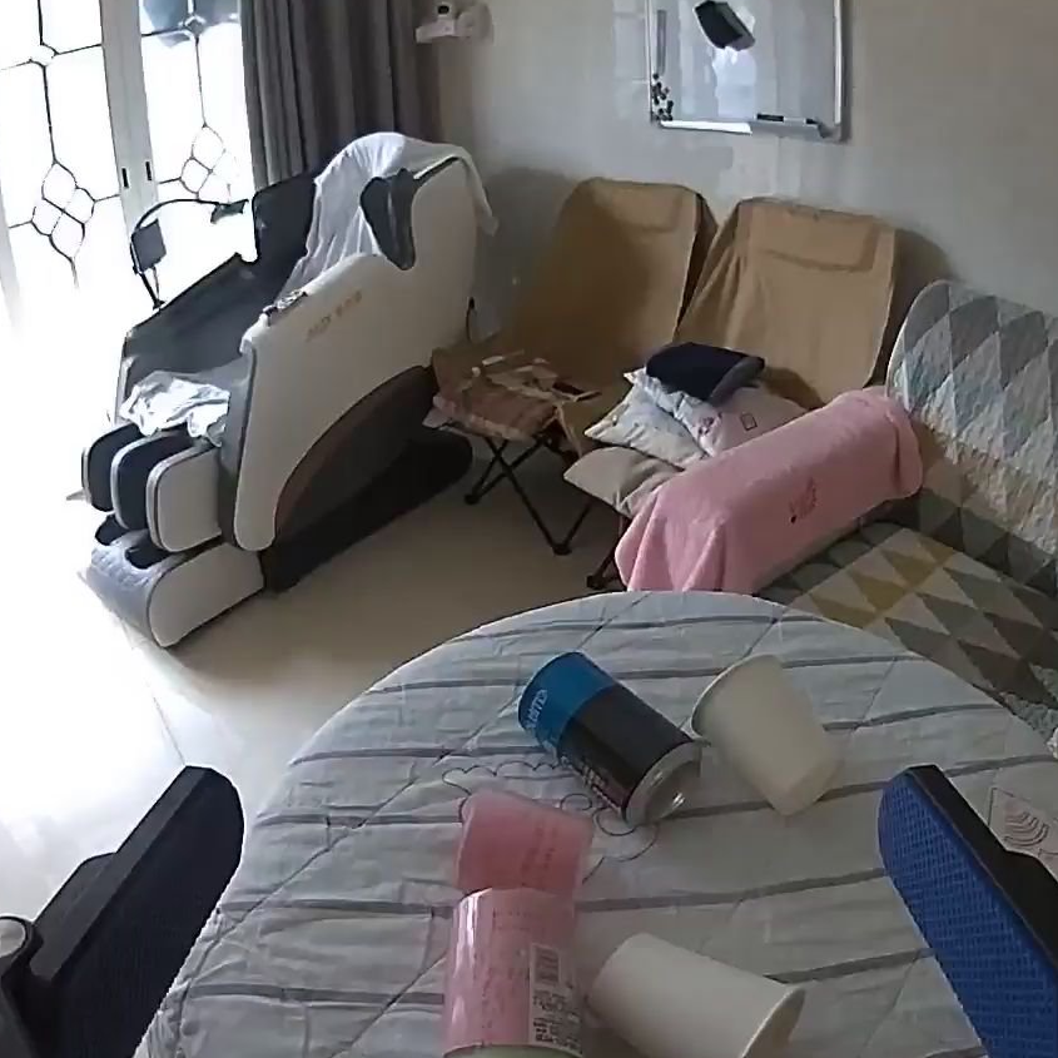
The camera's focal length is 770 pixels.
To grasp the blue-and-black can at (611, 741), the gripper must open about 6.0 centimetres.
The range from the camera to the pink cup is 39.2 centimetres.
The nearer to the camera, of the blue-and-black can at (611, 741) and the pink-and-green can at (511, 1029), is the pink-and-green can.
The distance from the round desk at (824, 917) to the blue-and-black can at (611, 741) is 16.8 centimetres.
